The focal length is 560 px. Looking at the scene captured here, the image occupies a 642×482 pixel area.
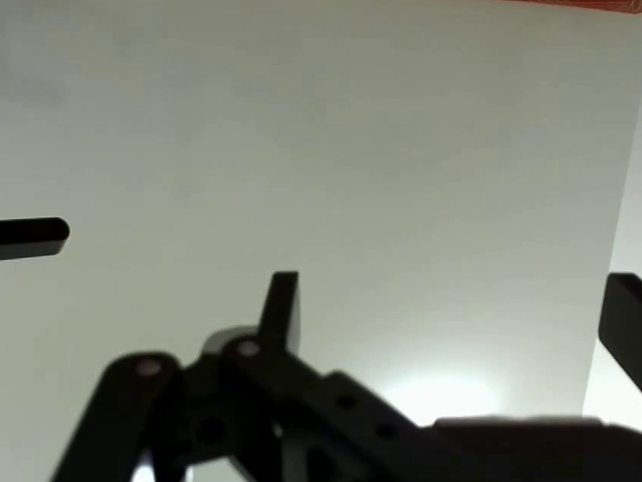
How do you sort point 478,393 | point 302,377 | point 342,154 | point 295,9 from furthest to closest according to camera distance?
1. point 478,393
2. point 342,154
3. point 295,9
4. point 302,377

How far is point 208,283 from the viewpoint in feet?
4.121

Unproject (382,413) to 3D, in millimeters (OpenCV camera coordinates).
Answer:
(10, 27, 89)

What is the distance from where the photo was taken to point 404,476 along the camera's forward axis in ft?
0.242

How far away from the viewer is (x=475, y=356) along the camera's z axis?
148.5 centimetres

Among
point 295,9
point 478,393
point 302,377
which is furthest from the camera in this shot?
point 478,393

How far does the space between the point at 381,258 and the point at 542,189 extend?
0.433 metres

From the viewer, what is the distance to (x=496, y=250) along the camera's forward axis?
4.542ft

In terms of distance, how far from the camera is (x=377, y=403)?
0.091 meters

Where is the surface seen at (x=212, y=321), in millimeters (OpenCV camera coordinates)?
(-245, 182, 1291)

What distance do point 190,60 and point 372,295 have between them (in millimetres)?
669

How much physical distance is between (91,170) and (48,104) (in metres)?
0.142

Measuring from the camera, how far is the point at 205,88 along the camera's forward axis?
1121 millimetres

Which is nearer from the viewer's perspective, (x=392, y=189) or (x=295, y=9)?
(x=295, y=9)

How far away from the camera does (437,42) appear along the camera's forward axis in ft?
3.912

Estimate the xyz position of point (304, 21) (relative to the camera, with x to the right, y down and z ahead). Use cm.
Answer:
(-3.3, -44.4, 112.3)

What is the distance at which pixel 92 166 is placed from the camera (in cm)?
112.1

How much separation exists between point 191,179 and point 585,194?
951 mm

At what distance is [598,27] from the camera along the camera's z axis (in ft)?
4.078

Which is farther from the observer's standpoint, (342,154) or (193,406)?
(342,154)

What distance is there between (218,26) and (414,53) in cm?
41.1

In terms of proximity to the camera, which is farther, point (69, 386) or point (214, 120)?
point (69, 386)
